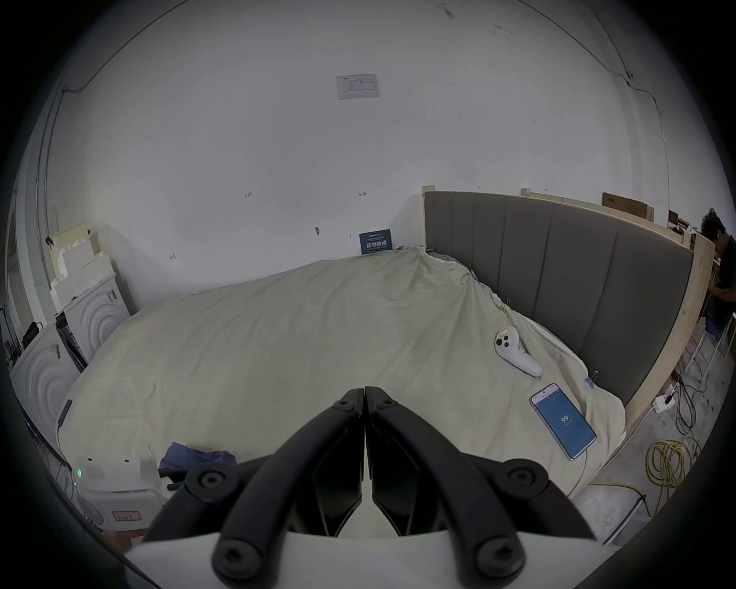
The distance separating the white controller seen at (x=513, y=352) and the point at (x=329, y=385) is roughly 38.2 cm.
Checking the white controller seen at (x=513, y=352) against the point at (x=331, y=342), the one with less depth is the white controller seen at (x=513, y=352).
Of the point at (x=497, y=157) and the point at (x=329, y=385), the more distant from the viewpoint is the point at (x=497, y=157).
In camera coordinates, the point at (x=384, y=188) has a depth of 109.0 cm.
The point at (x=510, y=272) sits 51.0 cm from the camera.
In camera coordinates, the point at (x=504, y=370) has a depth of 36.7 cm.
From the lens, the point at (x=511, y=369) is about 36.6 cm away.
